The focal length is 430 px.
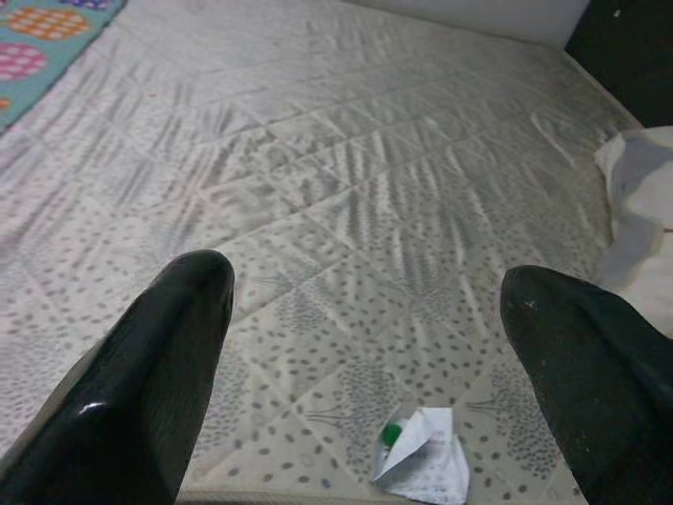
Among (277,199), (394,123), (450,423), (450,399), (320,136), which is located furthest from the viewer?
(394,123)

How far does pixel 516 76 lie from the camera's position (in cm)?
114.3

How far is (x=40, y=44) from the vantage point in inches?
28.89

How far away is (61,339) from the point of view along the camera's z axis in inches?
15.11

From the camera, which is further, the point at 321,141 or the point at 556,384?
the point at 321,141

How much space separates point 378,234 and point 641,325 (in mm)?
503

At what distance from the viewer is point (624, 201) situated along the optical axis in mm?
647

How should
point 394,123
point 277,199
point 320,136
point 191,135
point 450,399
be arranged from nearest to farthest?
point 450,399 < point 277,199 < point 191,135 < point 320,136 < point 394,123

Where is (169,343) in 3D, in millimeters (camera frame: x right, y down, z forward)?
(-27, 14, 67)

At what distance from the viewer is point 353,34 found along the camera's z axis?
1097 millimetres

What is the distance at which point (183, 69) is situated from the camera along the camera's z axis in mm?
772

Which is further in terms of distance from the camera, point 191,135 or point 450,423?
point 191,135

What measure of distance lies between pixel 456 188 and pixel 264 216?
323mm

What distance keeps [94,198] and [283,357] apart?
1.012 feet

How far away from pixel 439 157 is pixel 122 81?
0.550 meters

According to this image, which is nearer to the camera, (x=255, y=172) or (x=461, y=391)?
(x=461, y=391)

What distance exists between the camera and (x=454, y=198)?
67.2 cm

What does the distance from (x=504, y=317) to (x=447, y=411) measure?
12.28 inches

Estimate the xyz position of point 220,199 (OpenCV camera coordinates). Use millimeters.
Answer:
(-158, -73, 554)

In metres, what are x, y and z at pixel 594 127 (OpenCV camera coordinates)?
(0.604, -0.306, 1.015)

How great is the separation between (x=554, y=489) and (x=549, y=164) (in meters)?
0.635

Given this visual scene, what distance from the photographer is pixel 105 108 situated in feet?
2.105

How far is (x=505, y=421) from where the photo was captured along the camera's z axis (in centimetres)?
41.7
